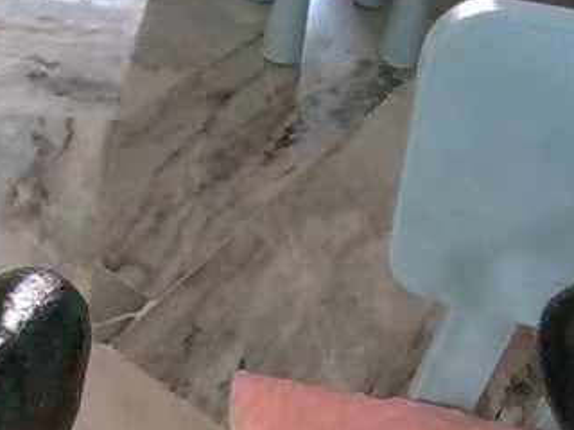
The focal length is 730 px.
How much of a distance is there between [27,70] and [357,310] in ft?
2.353

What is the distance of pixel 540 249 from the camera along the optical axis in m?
0.427

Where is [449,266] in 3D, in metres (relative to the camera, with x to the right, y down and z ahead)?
(0.098, 0.032, 0.443)

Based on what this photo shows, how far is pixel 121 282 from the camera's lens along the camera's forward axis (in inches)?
38.89

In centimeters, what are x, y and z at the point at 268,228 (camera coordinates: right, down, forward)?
(-2.9, 2.2, 110.2)

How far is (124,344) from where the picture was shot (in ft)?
3.025

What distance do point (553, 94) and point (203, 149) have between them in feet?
2.848

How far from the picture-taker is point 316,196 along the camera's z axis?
1166 mm

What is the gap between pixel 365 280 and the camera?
41.77 inches

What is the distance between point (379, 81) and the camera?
141.7cm

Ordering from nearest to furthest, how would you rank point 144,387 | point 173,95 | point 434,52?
1. point 434,52
2. point 144,387
3. point 173,95

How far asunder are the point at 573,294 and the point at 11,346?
71 millimetres

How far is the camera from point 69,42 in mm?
1344

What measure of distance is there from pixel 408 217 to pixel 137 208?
71.6cm

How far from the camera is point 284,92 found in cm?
134.5

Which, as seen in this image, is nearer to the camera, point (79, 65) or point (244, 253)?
point (244, 253)

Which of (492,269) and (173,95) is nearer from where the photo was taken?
(492,269)

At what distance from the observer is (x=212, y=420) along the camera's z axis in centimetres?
86.9

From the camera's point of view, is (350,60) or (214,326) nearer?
(214,326)

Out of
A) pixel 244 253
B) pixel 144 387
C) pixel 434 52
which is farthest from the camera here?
pixel 244 253

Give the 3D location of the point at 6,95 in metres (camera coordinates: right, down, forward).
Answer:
(-0.467, -0.197, 1.212)

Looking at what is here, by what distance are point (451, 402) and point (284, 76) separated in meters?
0.966

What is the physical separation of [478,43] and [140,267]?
0.721 m
